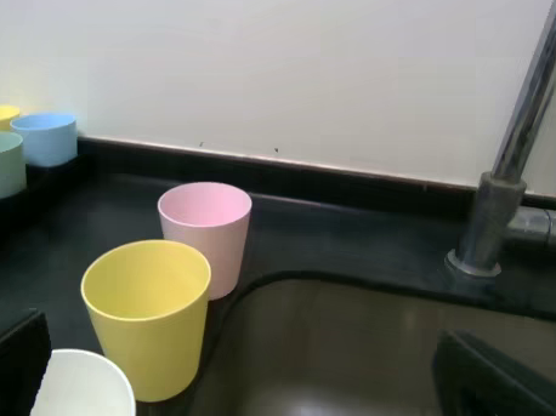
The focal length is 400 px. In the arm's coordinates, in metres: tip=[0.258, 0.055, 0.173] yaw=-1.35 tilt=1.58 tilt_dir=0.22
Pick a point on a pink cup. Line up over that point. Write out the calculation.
Pink cup: at (204, 232)
Going straight down, the gripper lands: below the image
Gap right in the image ≈ -0.031 m
Gap up in the image ≈ 0.183 m
Image right, in the arm's axes = (cos(yaw), sin(yaw)) = (cos(-1.35), sin(-1.35)) = (0.219, -0.976)
Image up, in the arm's axes = (-sin(yaw), cos(yaw)) = (0.976, 0.219)
Move = gap right · image right + gap up · image up = -0.031 · (0.219, -0.976) + 0.183 · (0.976, 0.219) = (0.172, 0.070) m
Target = tip + move = (0.258, 0.055) + (0.172, 0.070) = (0.430, 0.125) m
Length of the move = √(0.172² + 0.070²) = 0.186 m
Lined up already (within 0.02 m)? 0.186 ≥ 0.02, so no
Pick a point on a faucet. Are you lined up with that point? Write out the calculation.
Faucet: at (516, 161)
Going straight down, the gripper lands: below the image
Gap right in the image ≈ 0.235 m
Gap up in the image ≈ 0.248 m
Image right, in the arm's axes = (cos(yaw), sin(yaw)) = (cos(-1.35), sin(-1.35)) = (0.219, -0.976)
Image up, in the arm's axes = (-sin(yaw), cos(yaw)) = (0.976, 0.219)
Move = gap right · image right + gap up · image up = 0.235 · (0.219, -0.976) + 0.248 · (0.976, 0.219) = (0.294, -0.175) m
Target = tip + move = (0.258, 0.055) + (0.294, -0.175) = (0.552, -0.120) m
Length of the move = √(0.294² + (-0.175)²) = 0.342 m
Lined up (within 0.02 m)? 0.342 ≥ 0.02, so no
